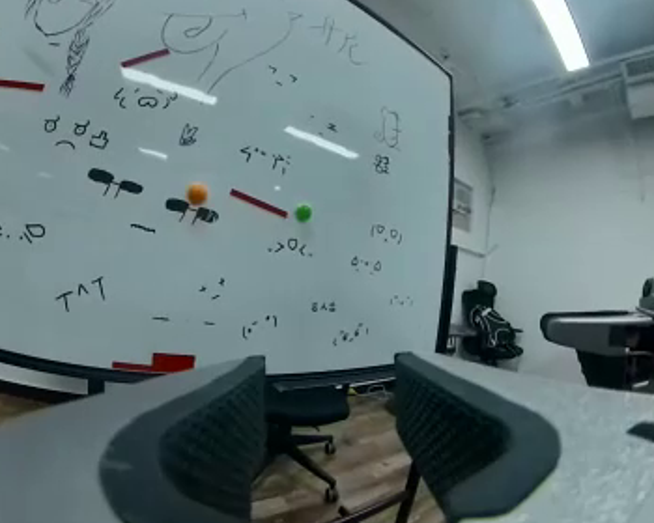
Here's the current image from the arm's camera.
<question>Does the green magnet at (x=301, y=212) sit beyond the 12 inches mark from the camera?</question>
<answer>Yes</answer>
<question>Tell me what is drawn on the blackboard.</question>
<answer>It's a whiteboard, with text-style faces and doodles.</answer>
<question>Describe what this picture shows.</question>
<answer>A gripper's two dark jaws are in front of a large whiteboard covered in doodles, text-style faces and coloured pieces, in a room with a wood-look floor and black chairs.</answer>
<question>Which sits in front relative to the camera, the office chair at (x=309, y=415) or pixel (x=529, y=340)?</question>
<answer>office chair at (x=309, y=415)</answer>
